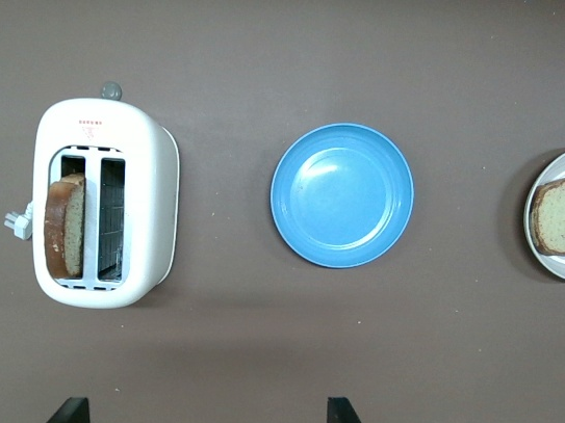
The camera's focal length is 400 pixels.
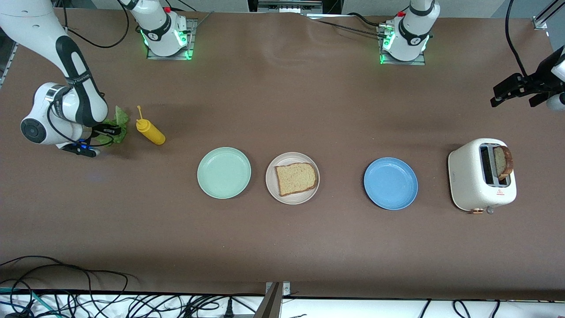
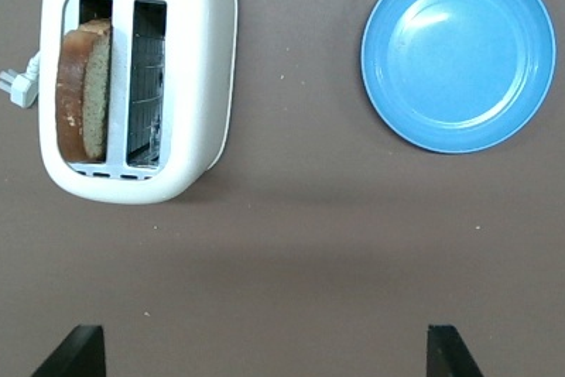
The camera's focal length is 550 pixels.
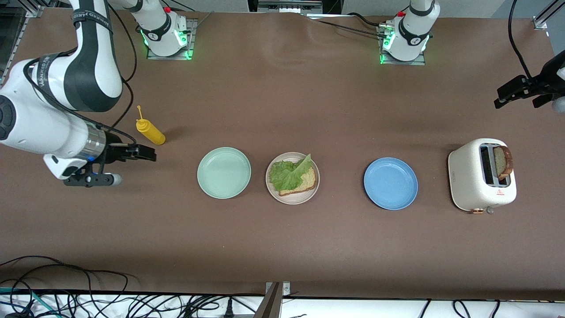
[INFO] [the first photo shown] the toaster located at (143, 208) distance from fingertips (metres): 0.287
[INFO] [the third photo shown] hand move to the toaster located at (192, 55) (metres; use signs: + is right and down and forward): -0.073, -0.096, 0.260
